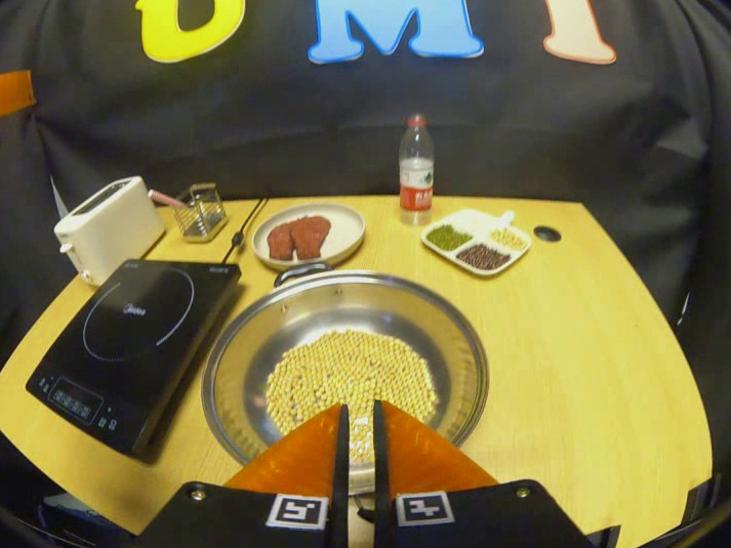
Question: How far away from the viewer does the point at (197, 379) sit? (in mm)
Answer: It's about 350 mm away.

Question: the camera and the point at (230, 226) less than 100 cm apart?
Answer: Yes.

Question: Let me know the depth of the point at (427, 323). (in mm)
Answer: I'd say 365 mm.

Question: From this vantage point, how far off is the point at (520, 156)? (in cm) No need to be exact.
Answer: Approximately 61 cm.

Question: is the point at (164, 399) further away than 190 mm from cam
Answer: Yes.

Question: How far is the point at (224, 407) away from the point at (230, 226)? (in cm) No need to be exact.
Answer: Around 51 cm, point to point.

